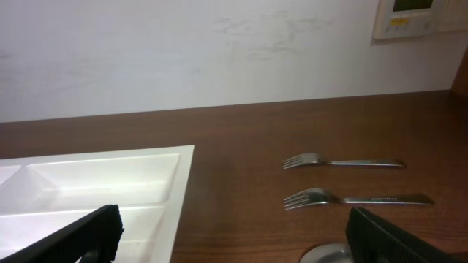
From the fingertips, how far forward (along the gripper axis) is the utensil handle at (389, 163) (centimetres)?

24.6 centimetres

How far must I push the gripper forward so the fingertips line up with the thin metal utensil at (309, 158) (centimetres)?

27.0 centimetres

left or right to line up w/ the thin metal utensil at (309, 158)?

right

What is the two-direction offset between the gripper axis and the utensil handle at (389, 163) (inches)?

right: 9.7 inches / down: 5.1 inches

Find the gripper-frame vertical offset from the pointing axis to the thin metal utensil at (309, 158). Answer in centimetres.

down: 13.5 centimetres

